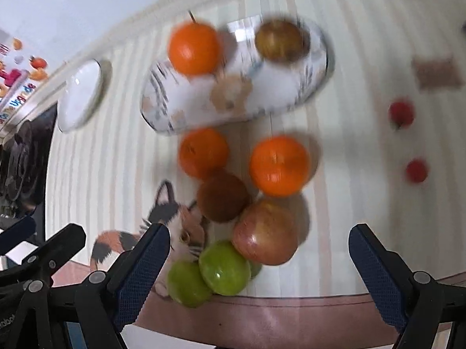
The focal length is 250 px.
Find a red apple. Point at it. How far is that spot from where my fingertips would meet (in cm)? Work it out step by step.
Where the fingertips would meet: pixel (260, 227), depth ~ 12.9 cm
Red apple: pixel (266, 233), depth ~ 21.2 cm
Forward = object depth - fingertip depth = 21.2 - 12.9 = 8.3 cm
Right of the fingertips ~ 0.6 cm
Down from the fingertips ~ 2.9 cm
Distance = sqrt(forward**2 + right**2 + down**2) = sqrt(8.3**2 + 0.6**2 + 2.9**2) = 8.8 cm
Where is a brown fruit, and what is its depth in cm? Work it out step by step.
Position in the image: (222, 195)
Edges: (201, 213), (243, 181)
Size in the image = sqrt((243 - 201)**2 + (213 - 181)**2) = 53 px
Actual size ~ 5.6 cm
Depth = focal length * actual size / size in the image = 250 * 5.6 / 53 = 26.4 cm
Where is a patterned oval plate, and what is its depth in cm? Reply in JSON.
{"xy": [292, 88], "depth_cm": 29.1}
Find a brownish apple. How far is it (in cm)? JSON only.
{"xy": [282, 40], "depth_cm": 25.5}
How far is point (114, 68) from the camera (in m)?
0.440
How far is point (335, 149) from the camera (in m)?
0.269
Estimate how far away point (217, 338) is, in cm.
25.5
